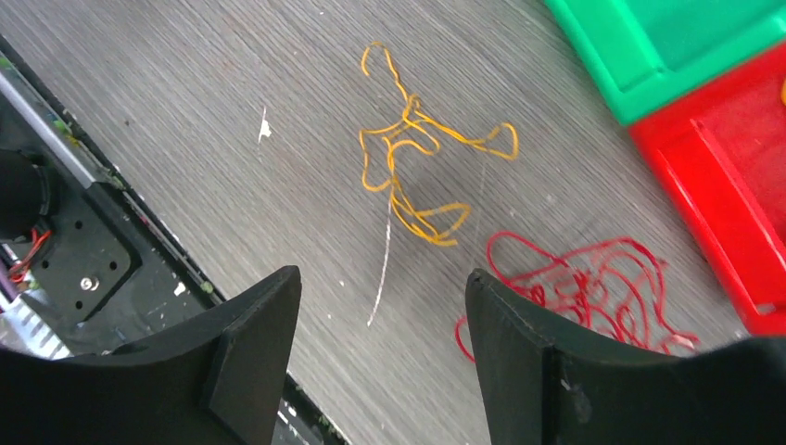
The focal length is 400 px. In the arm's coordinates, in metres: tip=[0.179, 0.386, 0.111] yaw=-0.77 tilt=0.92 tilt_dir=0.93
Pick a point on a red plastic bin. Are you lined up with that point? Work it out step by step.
Red plastic bin: pixel (711, 139)
Where the gripper would land if lowered straight down: (411, 262)
Offset right in the picture ≈ 0.141 m
Offset up in the picture ≈ 0.057 m
Picture right, in the arm's axes = (cos(yaw), sin(yaw)) = (cos(-0.77), sin(-0.77)) = (0.718, -0.696)
Picture up, in the arm's axes = (-sin(yaw), cos(yaw)) = (0.696, 0.718)
Move = offset right * picture right + offset up * picture up = 0.141 * (0.718, -0.696) + 0.057 * (0.696, 0.718) = (0.141, -0.057) m
Target = tip + move = (0.179, 0.386) + (0.141, -0.057) = (0.320, 0.329) m
Distance to move = sqrt(0.141^2 + (-0.057)^2) = 0.152 m
Lined up (within 0.02 m)? 0.152 >= 0.02, so no
